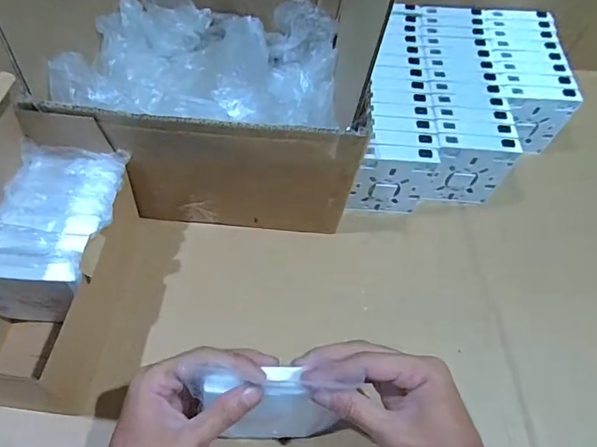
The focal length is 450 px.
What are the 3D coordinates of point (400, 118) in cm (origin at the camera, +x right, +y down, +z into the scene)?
(10.7, -11.1, 51.5)

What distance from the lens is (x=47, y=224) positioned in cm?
37.2

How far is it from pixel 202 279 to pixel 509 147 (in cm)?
34.7

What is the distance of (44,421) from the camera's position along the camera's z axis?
0.363 meters

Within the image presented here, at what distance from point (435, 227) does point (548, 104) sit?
0.627 feet

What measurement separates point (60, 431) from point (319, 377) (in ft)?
0.763

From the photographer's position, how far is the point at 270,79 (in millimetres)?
592

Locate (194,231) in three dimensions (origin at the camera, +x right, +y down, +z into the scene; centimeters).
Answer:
(-11.6, 1.0, 49.3)

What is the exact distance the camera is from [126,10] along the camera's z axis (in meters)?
0.544

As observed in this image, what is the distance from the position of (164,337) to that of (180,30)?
39.1 centimetres

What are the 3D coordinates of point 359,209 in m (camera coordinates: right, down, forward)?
(0.068, -0.014, 0.546)

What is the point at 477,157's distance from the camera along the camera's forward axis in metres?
0.512

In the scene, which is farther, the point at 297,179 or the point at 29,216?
the point at 297,179

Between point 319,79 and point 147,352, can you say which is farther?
point 319,79

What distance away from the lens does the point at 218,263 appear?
1.583ft

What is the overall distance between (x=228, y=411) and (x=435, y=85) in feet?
1.413

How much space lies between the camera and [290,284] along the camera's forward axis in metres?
0.482

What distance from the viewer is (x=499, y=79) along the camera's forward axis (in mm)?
569

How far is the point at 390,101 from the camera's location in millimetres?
529

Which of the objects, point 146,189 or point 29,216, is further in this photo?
point 146,189

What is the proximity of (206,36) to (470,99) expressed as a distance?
1.080ft

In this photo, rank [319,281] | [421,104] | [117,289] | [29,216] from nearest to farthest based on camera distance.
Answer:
[29,216] < [117,289] < [319,281] < [421,104]

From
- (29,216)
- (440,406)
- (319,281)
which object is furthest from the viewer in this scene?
(319,281)
